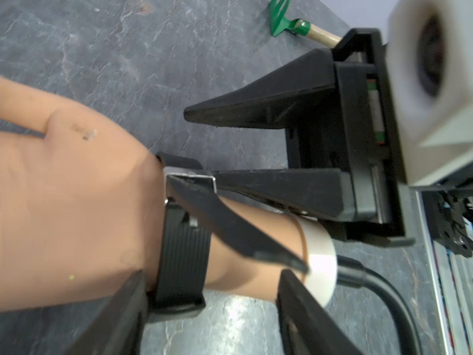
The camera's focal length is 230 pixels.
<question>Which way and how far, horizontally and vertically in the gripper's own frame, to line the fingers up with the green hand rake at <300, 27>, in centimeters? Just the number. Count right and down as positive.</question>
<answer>[13.3, -9.3]</answer>
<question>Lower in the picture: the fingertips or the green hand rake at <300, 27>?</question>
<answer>the fingertips</answer>
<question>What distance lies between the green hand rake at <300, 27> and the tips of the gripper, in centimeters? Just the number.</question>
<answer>34.7</answer>
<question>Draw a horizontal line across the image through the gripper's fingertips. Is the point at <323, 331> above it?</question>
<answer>no</answer>
